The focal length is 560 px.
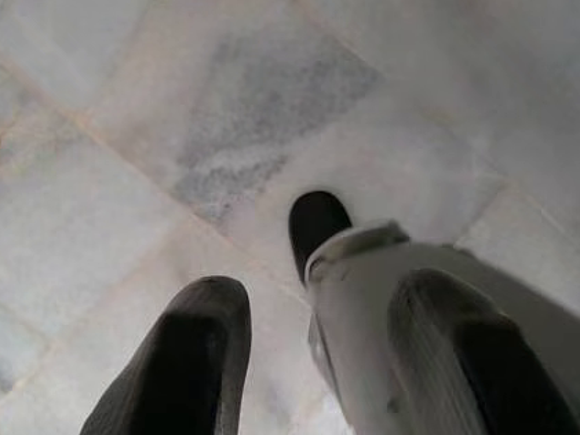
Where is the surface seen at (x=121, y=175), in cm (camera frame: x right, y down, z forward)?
(-19.4, -4.8, 64.7)

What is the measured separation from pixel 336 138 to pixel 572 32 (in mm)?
280

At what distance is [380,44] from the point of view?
2.074 ft

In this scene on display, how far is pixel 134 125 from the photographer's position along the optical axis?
25.36 inches

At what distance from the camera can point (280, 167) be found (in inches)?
25.16

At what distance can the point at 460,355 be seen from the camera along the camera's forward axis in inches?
2.82

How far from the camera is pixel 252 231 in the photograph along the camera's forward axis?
2.109 ft

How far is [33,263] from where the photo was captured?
0.66 m

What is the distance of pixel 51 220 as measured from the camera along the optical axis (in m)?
0.65

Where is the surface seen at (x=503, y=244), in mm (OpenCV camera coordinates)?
(242, 31, 637)

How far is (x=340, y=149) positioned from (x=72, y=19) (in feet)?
1.11

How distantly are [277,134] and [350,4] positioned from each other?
162 mm

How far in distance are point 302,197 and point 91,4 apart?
322mm

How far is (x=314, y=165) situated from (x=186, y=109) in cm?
15.8

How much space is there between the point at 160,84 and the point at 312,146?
185 mm

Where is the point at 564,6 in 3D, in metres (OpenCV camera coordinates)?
(0.297, -0.229, 0.626)

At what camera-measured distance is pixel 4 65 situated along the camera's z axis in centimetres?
64.9

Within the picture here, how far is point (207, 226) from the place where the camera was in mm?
644
